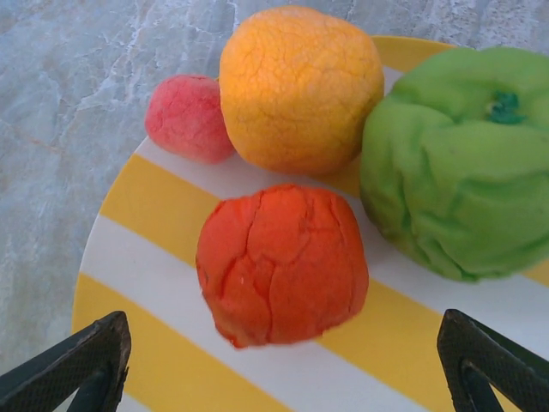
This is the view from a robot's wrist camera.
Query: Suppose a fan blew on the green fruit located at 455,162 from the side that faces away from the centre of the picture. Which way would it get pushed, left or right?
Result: Left.
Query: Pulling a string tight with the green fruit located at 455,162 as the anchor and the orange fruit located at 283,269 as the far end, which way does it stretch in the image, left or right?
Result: Left.
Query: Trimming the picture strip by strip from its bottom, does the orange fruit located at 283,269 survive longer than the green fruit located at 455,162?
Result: No.
